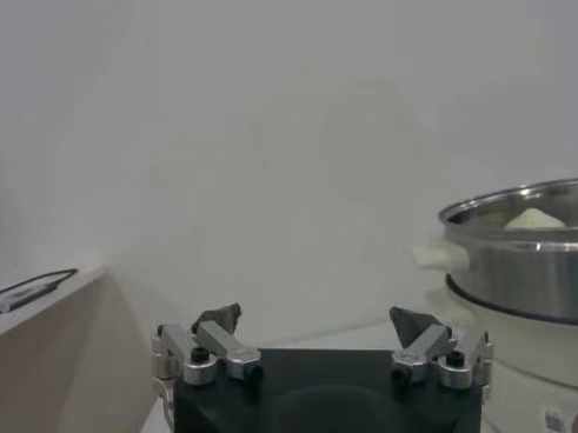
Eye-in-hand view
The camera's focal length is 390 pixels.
I want to know how far pixel (556, 197) is from the camera. Round it. Reply in plain English.
47 centimeters or so.
Please tell me the depth of pixel (10, 114) as seen from the camera. Round it. Reply in plain English.
Around 65 centimeters.
Can you tell how far pixel (418, 20) is from the camera? Round it. Reply in plain English.
It's 63 centimeters away.
For this image, determine the depth of pixel (87, 55). Round it. Reply in plain English.
Around 63 centimeters.
i need the depth for pixel (390, 33)
Round it. Reply in plain English.
The depth is 63 centimeters.
Depth of pixel (81, 326) from the viewer? Round it. Reply in plain English.
Estimated at 69 centimeters.
In three-dimensional space, how far apart are pixel (418, 20) and pixel (87, 55)? Round it. Reply in plain English.
I'd say 54 centimeters.
